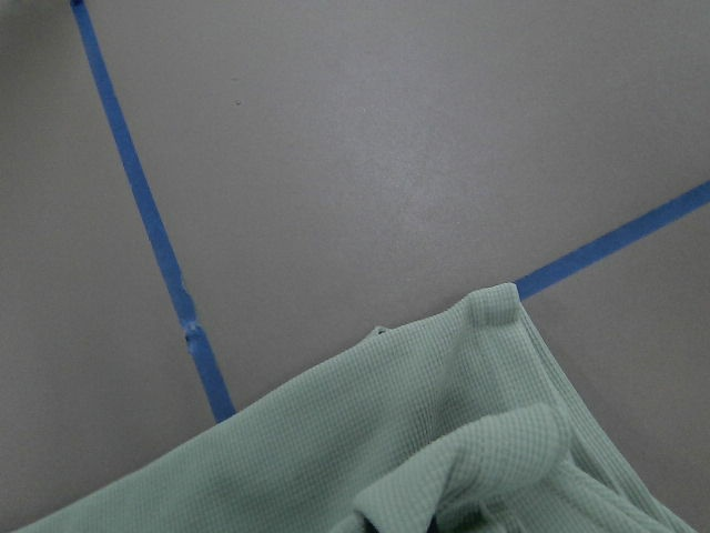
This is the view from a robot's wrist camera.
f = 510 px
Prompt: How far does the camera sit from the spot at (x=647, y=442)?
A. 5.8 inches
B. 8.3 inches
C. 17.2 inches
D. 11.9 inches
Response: B

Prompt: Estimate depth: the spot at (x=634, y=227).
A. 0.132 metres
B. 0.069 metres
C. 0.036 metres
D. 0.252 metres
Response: D

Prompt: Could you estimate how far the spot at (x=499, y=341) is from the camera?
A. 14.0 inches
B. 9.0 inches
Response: B

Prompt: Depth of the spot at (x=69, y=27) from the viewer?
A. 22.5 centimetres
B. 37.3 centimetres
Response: B

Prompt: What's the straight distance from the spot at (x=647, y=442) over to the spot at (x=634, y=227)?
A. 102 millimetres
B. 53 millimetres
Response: A

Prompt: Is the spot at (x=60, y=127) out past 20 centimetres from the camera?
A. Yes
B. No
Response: A

